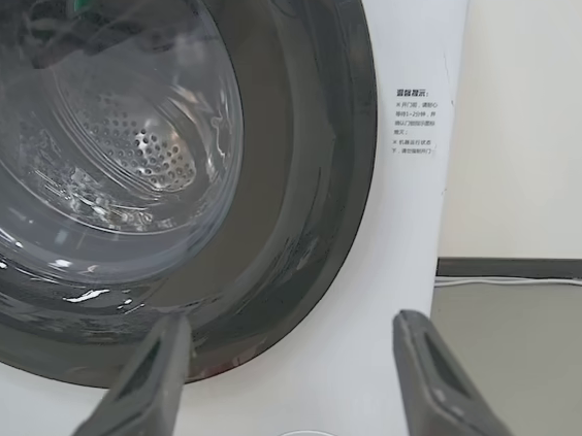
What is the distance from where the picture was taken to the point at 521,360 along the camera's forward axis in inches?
29.74

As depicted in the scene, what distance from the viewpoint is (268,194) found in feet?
1.167

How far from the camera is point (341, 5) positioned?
0.989ft

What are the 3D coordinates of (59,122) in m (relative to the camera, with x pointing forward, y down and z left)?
(0.431, -0.081, 0.197)

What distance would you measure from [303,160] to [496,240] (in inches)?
23.49

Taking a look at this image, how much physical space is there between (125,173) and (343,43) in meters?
0.231

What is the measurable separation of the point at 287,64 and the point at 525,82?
1.723 ft

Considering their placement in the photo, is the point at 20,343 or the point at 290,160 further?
the point at 20,343

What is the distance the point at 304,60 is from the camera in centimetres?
31.5

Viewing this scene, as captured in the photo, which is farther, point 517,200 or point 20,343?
point 517,200

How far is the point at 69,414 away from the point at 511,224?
27.06 inches

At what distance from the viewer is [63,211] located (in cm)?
45.6

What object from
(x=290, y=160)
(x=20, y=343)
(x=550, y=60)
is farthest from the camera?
(x=550, y=60)

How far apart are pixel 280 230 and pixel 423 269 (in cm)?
12.1

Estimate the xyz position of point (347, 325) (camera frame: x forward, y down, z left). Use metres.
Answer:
(0.428, 0.092, -0.048)

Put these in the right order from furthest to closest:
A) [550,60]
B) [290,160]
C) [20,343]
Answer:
[550,60] → [20,343] → [290,160]

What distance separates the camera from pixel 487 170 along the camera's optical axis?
30.72 inches

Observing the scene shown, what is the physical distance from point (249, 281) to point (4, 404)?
33.5cm

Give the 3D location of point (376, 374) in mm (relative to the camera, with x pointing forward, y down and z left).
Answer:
(449, 141, -77)

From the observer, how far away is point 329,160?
1.113ft

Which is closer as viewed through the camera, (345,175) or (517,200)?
(345,175)

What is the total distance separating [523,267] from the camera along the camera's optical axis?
2.815ft

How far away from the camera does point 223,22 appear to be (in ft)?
1.041
